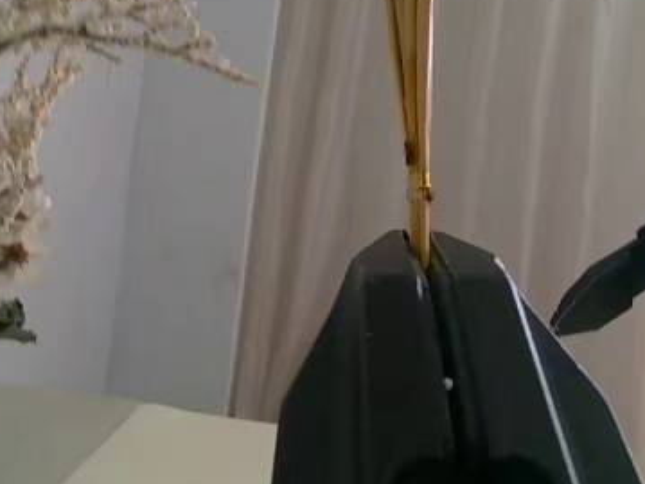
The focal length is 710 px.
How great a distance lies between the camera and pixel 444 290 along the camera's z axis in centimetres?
7.5

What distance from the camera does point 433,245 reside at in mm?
87

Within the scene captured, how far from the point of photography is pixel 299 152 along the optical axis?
1235mm

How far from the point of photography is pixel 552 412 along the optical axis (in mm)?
62

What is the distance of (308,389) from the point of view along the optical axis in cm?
6.9

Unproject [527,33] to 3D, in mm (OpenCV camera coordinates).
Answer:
(348, -354, 1170)

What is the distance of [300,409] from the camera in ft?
0.22

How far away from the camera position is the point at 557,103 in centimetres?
117.4

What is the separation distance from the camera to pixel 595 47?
1160mm

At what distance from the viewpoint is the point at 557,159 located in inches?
46.48

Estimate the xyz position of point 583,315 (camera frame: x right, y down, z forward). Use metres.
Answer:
(0.107, 0.030, 0.287)

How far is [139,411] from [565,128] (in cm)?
82.4

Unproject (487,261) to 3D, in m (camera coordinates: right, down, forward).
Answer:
(0.019, 0.002, 0.079)
